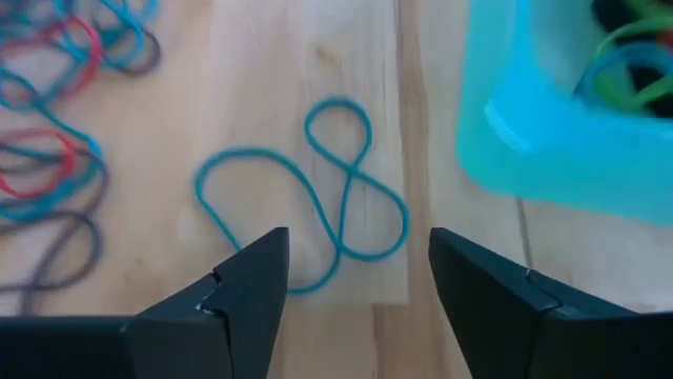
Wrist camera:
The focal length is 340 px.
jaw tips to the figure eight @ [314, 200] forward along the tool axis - 1.0in
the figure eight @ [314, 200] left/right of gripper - Left
